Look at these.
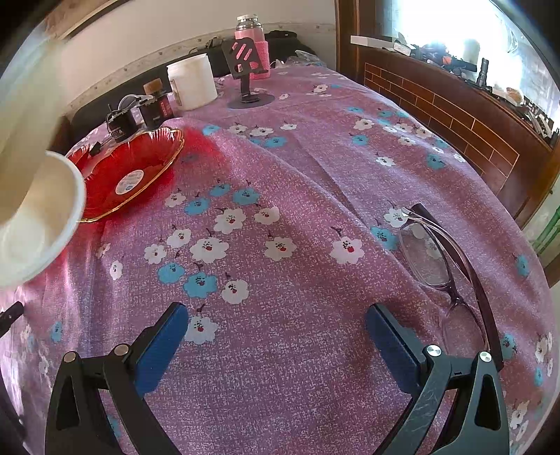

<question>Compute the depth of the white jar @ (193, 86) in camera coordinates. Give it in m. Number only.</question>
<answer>0.302</answer>
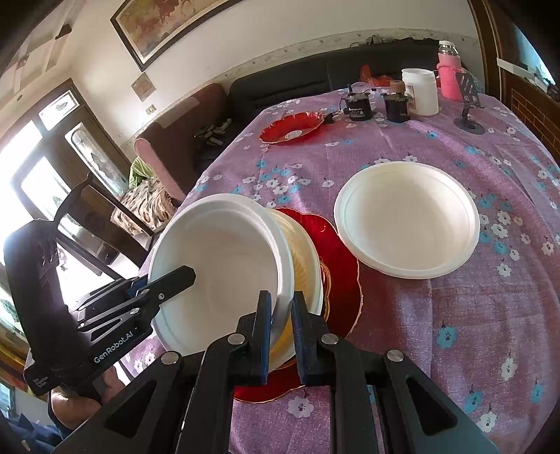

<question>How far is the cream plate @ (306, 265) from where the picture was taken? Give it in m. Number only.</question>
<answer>0.145</answer>
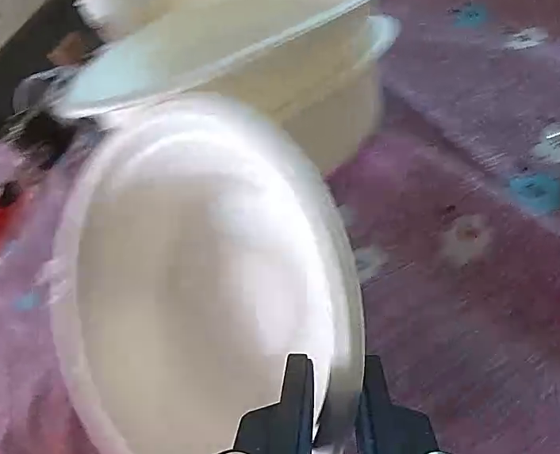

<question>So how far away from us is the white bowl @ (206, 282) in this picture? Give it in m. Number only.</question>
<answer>0.177</answer>
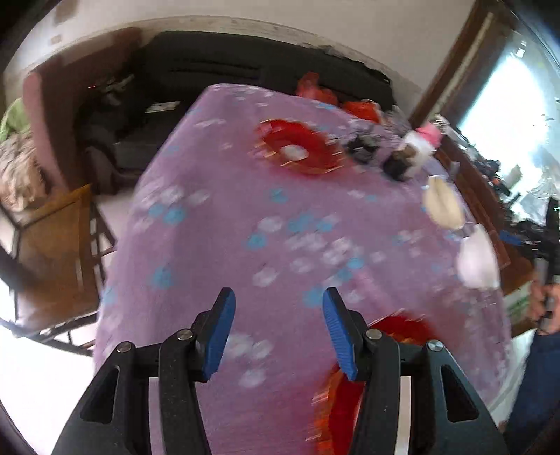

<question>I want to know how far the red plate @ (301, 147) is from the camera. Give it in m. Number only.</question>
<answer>0.401</answer>
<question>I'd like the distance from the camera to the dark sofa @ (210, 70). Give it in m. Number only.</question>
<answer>0.996</answer>
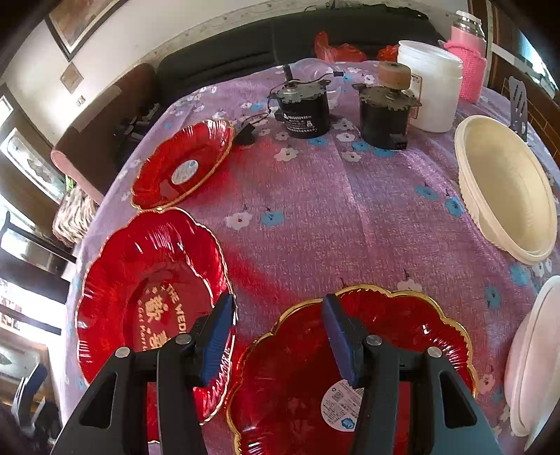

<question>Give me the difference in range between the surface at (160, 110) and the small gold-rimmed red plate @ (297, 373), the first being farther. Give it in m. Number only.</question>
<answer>0.966</answer>
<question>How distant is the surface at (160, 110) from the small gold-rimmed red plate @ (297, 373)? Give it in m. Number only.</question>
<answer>1.587</answer>
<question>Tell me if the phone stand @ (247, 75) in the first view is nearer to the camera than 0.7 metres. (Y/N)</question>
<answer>Y</answer>
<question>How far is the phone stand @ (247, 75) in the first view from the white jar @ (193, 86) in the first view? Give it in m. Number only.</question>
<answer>0.109</answer>
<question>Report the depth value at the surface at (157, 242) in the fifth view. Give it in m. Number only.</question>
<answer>0.189</answer>
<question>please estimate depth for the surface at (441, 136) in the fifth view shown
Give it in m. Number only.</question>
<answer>0.186</answer>
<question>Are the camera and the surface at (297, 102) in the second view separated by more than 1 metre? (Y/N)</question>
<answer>N</answer>
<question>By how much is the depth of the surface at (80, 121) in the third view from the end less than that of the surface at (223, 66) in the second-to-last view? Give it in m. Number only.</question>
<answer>0.478</answer>
